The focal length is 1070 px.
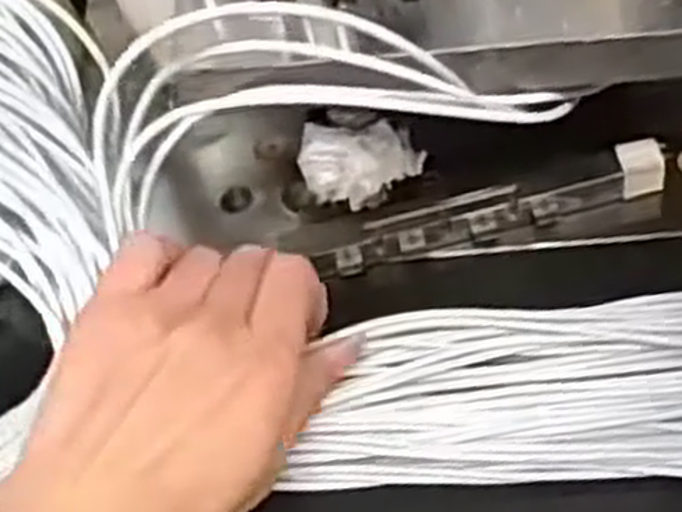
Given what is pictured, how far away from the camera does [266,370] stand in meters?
0.377

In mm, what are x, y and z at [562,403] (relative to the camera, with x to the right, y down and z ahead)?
(87, 58, 414)

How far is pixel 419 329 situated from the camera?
440 millimetres

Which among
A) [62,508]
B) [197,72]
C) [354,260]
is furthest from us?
[354,260]

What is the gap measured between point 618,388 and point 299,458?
127 mm

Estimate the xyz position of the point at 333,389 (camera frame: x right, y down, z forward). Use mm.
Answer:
(-2, 53, 428)

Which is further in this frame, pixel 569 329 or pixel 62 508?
pixel 569 329

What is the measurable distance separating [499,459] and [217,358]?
0.115m

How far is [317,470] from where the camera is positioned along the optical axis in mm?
411

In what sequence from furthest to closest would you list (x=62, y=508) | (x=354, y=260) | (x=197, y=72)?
(x=354, y=260), (x=197, y=72), (x=62, y=508)

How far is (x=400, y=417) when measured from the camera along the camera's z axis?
42.0cm

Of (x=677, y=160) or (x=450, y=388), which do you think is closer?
(x=450, y=388)

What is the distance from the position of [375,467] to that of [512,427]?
0.182ft

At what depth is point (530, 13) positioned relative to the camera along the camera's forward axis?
39.5 cm

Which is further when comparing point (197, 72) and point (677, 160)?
point (677, 160)

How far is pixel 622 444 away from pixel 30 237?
9.32 inches

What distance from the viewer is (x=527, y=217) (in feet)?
1.534

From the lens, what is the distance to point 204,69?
401 millimetres

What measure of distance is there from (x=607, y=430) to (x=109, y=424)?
18.1 centimetres

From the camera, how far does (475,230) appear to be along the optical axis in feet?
1.543

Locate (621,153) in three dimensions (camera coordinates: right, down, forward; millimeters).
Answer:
(123, -46, 467)

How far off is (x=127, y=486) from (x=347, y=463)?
0.089 m

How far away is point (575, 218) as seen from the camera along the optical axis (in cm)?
47.8
